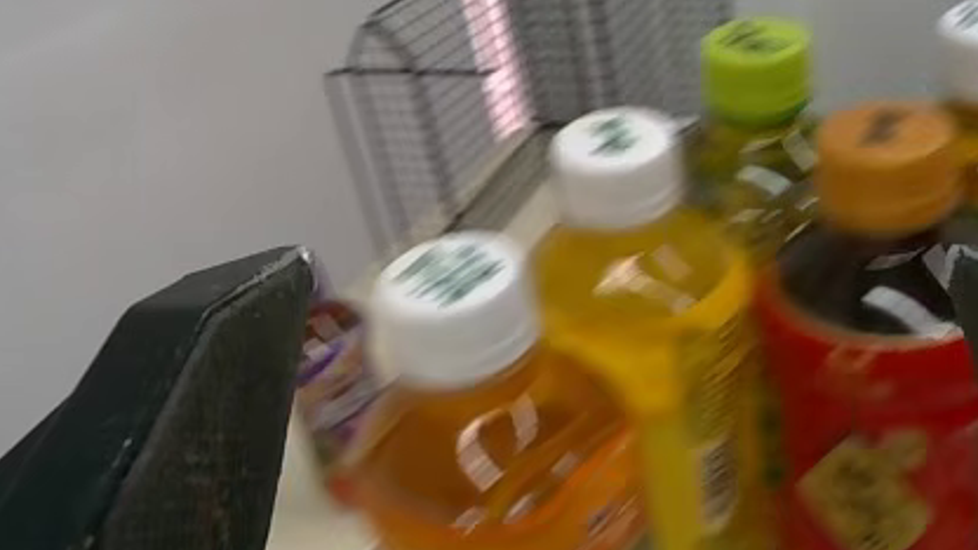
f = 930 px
Prompt: Set the gripper width for the brown cap: how wide is it?
A) 2.9 cm B) 1.7 cm
Response: A)

Prompt: If I'm looking through this camera, how far away is the yellow bottle at <647, 290>?
A) 35.4 cm B) 21.8 cm
Response: B)

